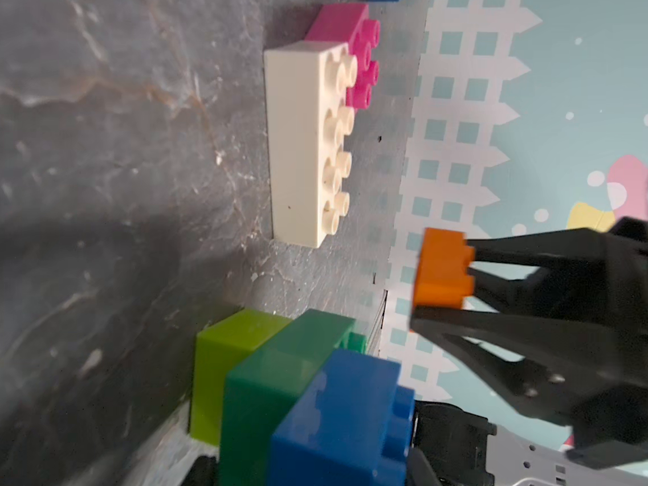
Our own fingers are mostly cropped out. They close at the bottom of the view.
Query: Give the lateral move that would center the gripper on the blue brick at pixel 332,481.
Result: 0.6 cm right
